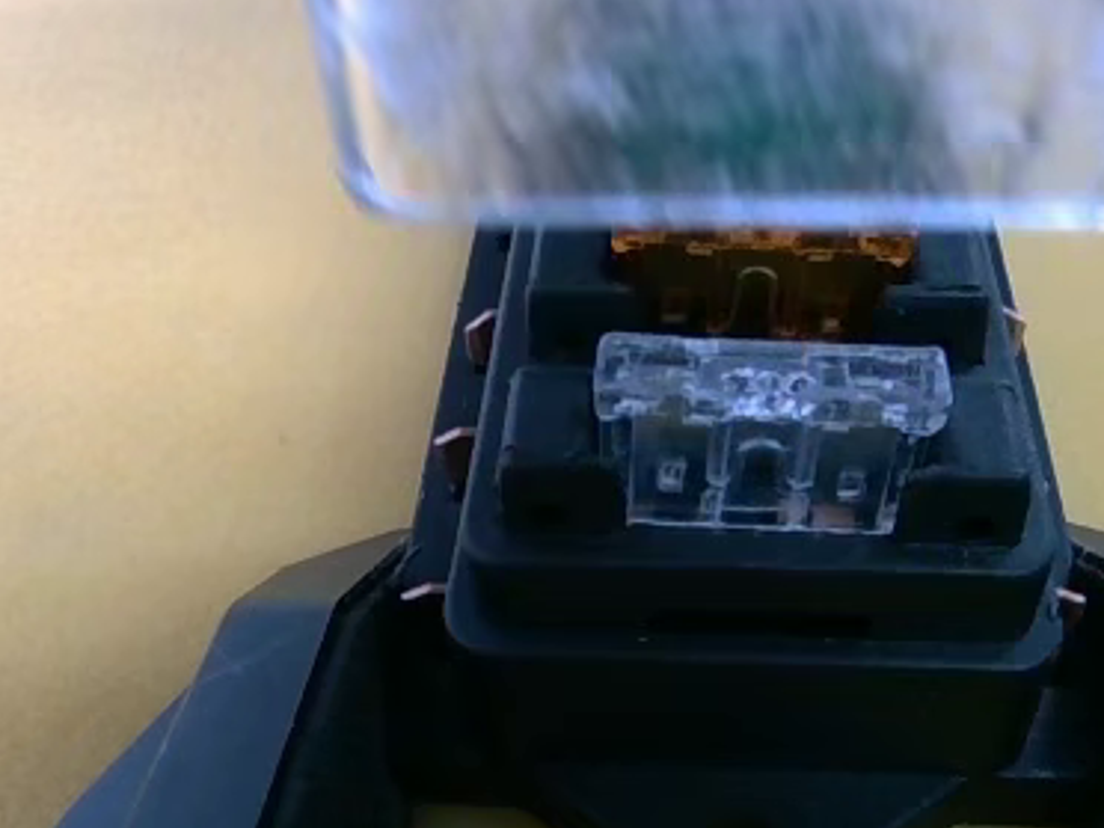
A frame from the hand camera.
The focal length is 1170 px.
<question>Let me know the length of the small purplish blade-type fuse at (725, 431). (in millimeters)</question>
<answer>It's 21 mm long.</answer>
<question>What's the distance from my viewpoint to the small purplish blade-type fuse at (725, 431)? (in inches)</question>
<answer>Somewhere near 3 in.</answer>
